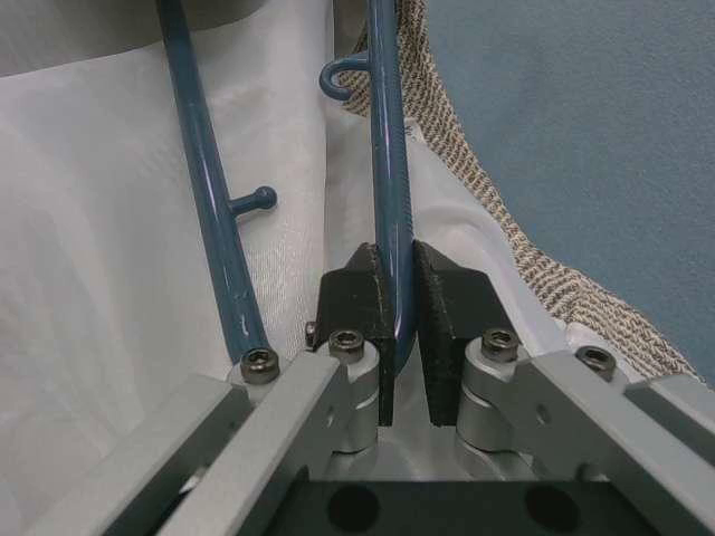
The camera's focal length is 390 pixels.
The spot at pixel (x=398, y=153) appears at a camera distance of 0.18 m.
